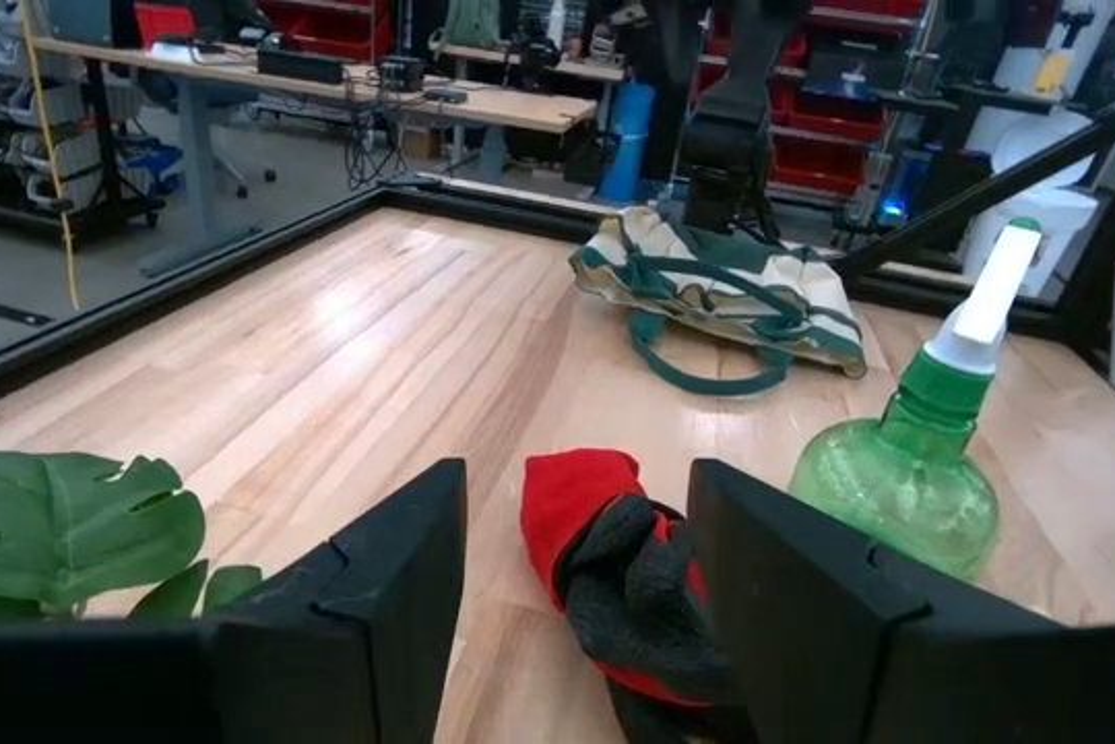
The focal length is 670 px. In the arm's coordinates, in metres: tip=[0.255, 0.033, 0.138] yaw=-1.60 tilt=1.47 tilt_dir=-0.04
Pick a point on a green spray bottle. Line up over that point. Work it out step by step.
Green spray bottle: pixel (890, 476)
Where the gripper would land: below the picture
Offset right in the picture ≈ 0.160 m
Offset up in the picture ≈ 0.148 m
Picture right, in the arm's axes = (cos(yaw), sin(yaw)) = (cos(-1.60), sin(-1.60)) = (-0.029, -1.000)
Picture up, in the arm's axes = (-sin(yaw), cos(yaw)) = (1.000, -0.029)
Move = offset right * picture right + offset up * picture up = 0.160 * (-0.029, -1.000) + 0.148 * (1.000, -0.029) = (0.143, -0.164) m
Target = tip + move = (0.255, 0.033) + (0.143, -0.164) = (0.398, -0.131) m
Length of the move = sqrt(0.143^2 + (-0.164)^2) = 0.218 m
Lined up before the move (within 0.02 m)? 0.218 >= 0.02, so no
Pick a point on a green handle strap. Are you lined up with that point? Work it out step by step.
Green handle strap: pixel (647, 323)
Where the gripper would land: below the picture
Offset right in the picture ≈ 0.104 m
Offset up in the picture ≈ 0.405 m
Picture right, in the arm's axes = (cos(yaw), sin(yaw)) = (cos(-1.60), sin(-1.60)) = (-0.029, -1.000)
Picture up, in the arm's axes = (-sin(yaw), cos(yaw)) = (1.000, -0.029)
Move = offset right * picture right + offset up * picture up = 0.104 * (-0.029, -1.000) + 0.405 * (1.000, -0.029) = (0.402, -0.116) m
Target = tip + move = (0.255, 0.033) + (0.402, -0.116) = (0.657, -0.083) m
Length of the move = sqrt(0.402^2 + (-0.116)^2) = 0.418 m
Lined up (within 0.02 m)? 0.418 >= 0.02, so no
